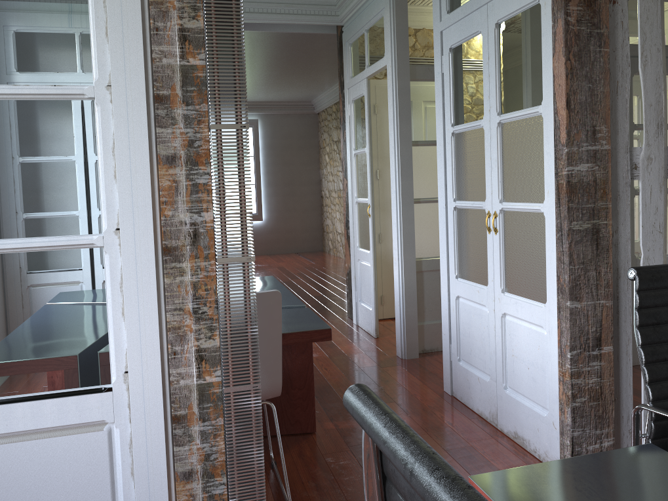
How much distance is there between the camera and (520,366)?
2.85 meters

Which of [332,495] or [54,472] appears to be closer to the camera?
[54,472]

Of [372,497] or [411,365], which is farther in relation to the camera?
[411,365]

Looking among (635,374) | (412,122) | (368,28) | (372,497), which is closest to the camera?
(372,497)

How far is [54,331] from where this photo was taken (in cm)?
170

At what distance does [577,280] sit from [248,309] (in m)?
1.12

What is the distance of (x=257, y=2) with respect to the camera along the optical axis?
4.95 m

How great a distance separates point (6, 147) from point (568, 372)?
191 cm

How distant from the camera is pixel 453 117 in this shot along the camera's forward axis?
3.32 meters

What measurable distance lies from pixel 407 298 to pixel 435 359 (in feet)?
1.61

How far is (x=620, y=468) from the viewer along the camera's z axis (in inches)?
44.9

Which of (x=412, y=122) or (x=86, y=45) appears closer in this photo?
(x=86, y=45)

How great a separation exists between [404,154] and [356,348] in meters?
1.59

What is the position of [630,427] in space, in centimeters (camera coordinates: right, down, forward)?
(108, 64, 215)

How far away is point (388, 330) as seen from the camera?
205 inches

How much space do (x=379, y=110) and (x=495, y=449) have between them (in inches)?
135

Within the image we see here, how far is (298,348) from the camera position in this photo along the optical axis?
3.07 m

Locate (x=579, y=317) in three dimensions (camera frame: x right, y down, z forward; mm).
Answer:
(841, 229, 2008)

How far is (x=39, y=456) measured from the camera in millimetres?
1722

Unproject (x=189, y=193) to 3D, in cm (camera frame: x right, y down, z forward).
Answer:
(-43, -17, 172)

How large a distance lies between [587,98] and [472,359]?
1.79 m

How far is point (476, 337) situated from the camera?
3.25m

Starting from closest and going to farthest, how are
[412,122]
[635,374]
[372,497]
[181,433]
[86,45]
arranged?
[372,497], [86,45], [181,433], [635,374], [412,122]
